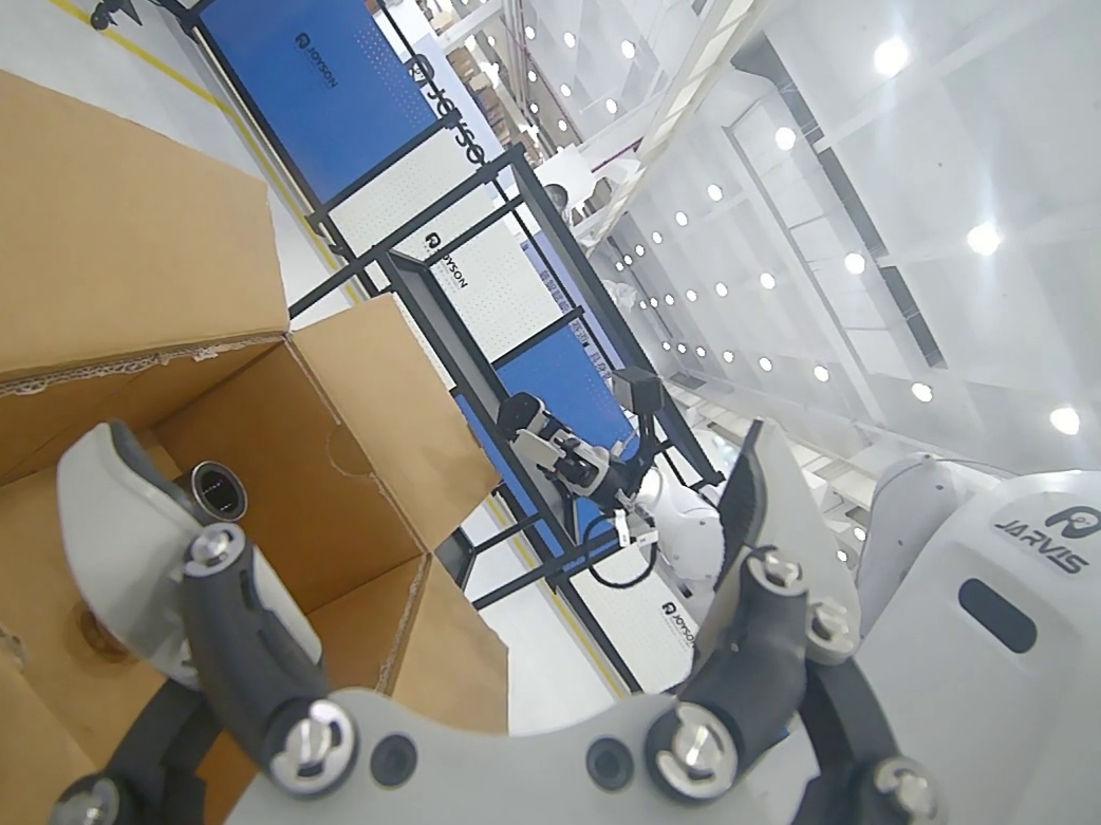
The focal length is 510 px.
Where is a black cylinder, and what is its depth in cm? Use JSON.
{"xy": [219, 488], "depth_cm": 39.9}
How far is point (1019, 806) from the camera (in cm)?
25.3
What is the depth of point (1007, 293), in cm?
417.7
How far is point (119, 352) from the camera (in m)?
0.238
